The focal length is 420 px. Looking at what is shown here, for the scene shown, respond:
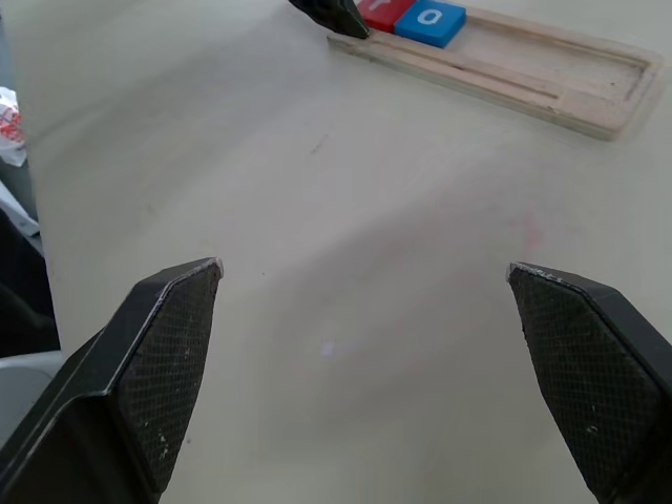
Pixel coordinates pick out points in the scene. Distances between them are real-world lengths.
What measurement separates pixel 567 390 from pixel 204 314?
0.241 ft

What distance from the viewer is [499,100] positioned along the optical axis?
193mm

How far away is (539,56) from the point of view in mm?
200

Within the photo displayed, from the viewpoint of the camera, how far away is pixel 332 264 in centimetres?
16.9

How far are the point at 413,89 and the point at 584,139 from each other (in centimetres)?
8.3

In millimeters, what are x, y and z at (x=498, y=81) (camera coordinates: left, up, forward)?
(-81, 82, 198)

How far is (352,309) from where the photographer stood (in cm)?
15.5

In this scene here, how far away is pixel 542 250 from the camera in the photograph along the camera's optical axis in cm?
14.8

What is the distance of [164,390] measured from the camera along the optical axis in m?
0.068

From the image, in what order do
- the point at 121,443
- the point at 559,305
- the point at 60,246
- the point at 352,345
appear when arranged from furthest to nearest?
the point at 60,246 → the point at 352,345 → the point at 559,305 → the point at 121,443

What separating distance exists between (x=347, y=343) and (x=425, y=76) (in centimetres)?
14.6

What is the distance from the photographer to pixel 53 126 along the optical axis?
268mm

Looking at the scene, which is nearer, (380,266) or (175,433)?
(175,433)

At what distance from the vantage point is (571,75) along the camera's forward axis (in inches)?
7.45

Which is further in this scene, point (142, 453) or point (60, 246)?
point (60, 246)

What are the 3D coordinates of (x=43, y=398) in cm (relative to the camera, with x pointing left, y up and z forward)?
(3.9, -2.0, 5.6)

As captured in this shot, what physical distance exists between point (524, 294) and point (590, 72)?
15.0 centimetres

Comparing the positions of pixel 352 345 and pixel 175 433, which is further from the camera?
pixel 352 345

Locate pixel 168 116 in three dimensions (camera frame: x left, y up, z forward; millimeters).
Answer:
(97, 81, 246)

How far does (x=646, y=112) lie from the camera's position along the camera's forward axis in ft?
0.561

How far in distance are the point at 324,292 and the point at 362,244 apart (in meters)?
0.026

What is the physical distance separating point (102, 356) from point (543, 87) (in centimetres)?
20.5

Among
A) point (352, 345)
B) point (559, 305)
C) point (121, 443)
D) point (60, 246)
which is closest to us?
point (121, 443)
